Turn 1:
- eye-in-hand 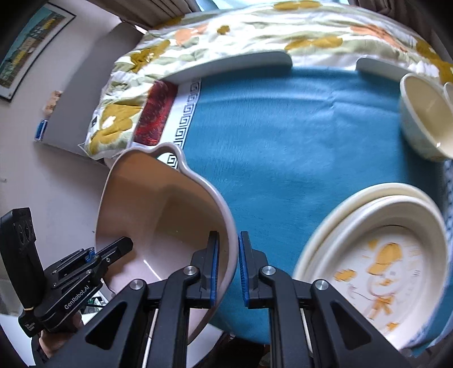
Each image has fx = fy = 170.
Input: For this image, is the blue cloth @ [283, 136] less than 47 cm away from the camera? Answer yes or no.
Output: Yes.
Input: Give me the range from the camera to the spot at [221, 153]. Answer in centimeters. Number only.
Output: 23.0
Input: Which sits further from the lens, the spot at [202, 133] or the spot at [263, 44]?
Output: spot at [263, 44]
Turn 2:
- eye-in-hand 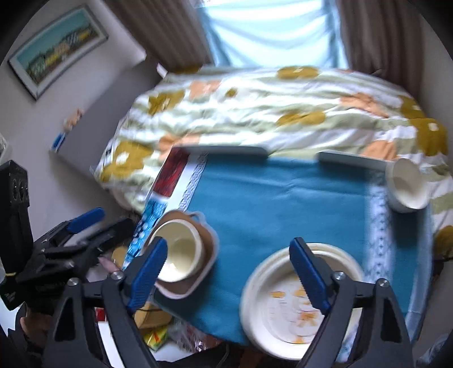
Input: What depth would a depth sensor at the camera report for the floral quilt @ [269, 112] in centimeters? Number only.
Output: 73.3
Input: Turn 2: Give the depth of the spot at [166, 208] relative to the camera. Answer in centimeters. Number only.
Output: 42.1
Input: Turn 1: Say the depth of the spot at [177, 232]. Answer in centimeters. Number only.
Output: 17.0
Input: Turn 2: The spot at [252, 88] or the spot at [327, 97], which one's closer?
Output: spot at [327, 97]
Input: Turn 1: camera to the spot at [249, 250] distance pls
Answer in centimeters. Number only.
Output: 8.9
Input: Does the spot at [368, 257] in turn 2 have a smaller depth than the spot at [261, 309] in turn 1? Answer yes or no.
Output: No.
